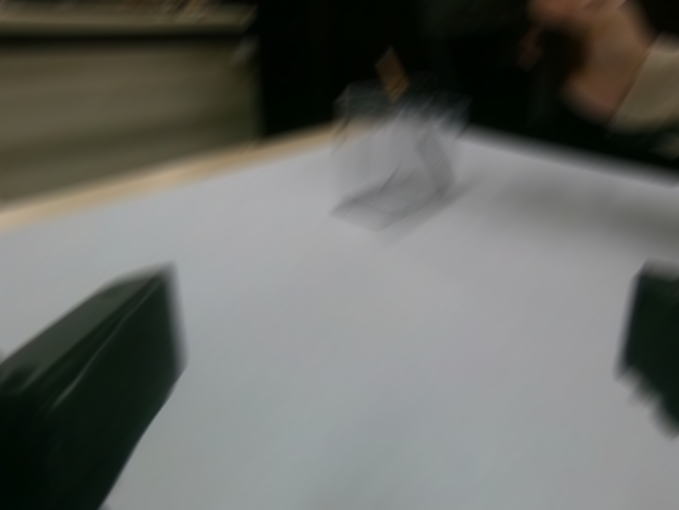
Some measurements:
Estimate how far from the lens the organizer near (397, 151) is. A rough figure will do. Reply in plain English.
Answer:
Looks like 36 cm.
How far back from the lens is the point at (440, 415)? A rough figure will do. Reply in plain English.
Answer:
Roughly 21 cm from the viewpoint.
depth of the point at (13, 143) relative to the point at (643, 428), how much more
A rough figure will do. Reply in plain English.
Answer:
The gap is 108 cm.
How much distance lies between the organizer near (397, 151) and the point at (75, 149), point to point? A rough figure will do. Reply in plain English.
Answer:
That's roughly 140 cm.
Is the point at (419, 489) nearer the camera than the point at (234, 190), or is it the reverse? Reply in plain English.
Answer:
It's the point at (419, 489).
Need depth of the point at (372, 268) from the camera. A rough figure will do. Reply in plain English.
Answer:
Somewhere near 33 cm.
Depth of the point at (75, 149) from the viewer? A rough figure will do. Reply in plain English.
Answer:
Around 144 cm.
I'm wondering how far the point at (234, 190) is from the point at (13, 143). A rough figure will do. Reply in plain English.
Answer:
approx 121 cm
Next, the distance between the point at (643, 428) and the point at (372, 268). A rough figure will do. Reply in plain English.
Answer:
Approximately 18 cm.
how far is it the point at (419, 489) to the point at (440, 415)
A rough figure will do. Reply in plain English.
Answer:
They're about 4 cm apart.
